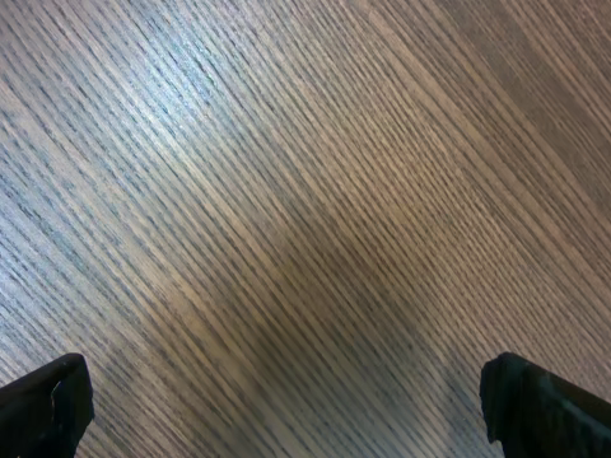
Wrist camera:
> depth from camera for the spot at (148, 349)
Roughly 11.7 centimeters
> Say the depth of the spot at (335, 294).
Roughly 12.4 centimeters
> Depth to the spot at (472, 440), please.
Roughly 13.2 centimeters
